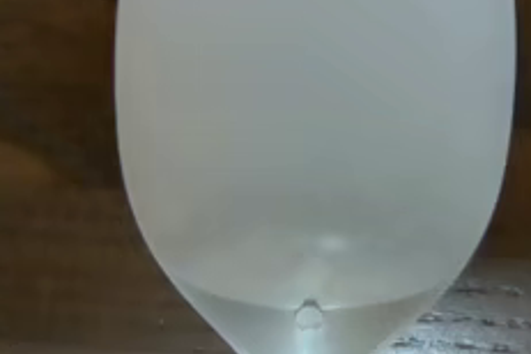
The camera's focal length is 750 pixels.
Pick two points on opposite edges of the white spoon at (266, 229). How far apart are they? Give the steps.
True size ≈ 3.5 cm
Opposite edges: (143, 229), (483, 229)
Size in the image = 483 − 143 = 340 px
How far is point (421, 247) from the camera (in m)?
0.08
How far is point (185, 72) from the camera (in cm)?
7.1
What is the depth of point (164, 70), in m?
0.07
